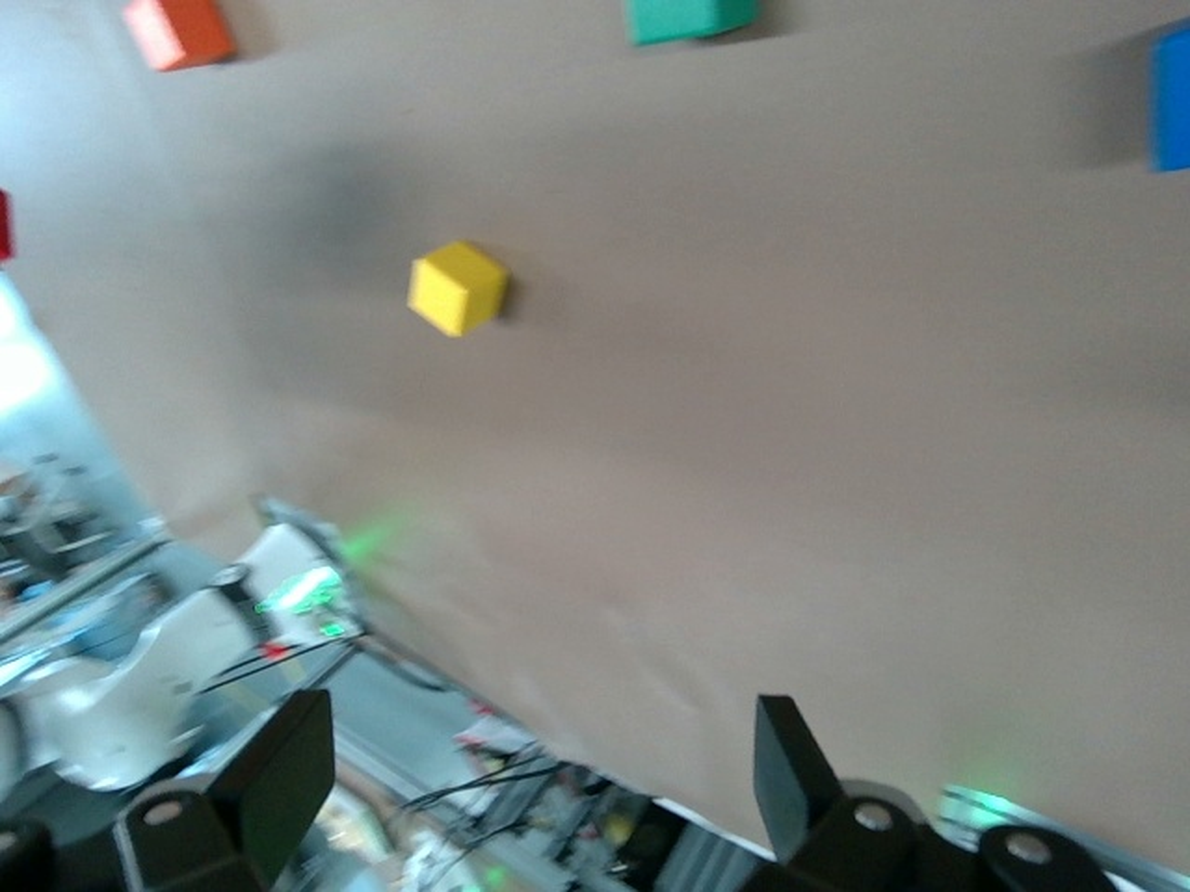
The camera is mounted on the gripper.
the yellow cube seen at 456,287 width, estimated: 7.3 centimeters.
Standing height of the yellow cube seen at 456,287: 4.9 centimeters.
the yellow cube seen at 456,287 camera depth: 54.7 centimeters.
